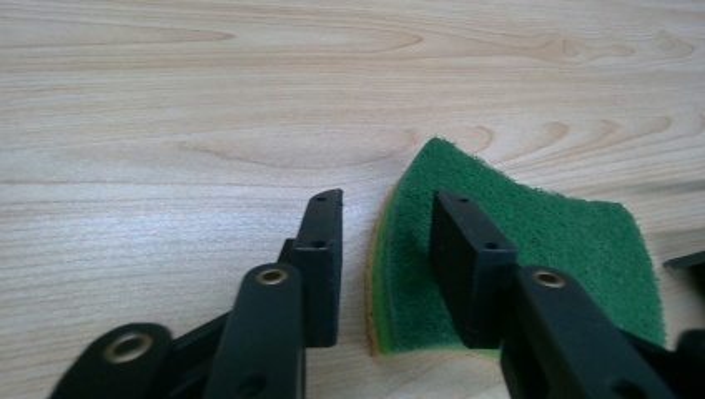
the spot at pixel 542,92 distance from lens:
20.3cm.
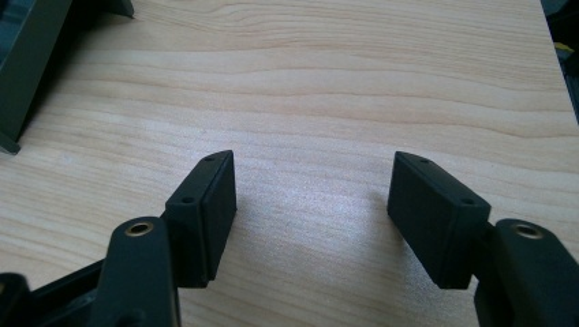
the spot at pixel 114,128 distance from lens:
12.5cm.
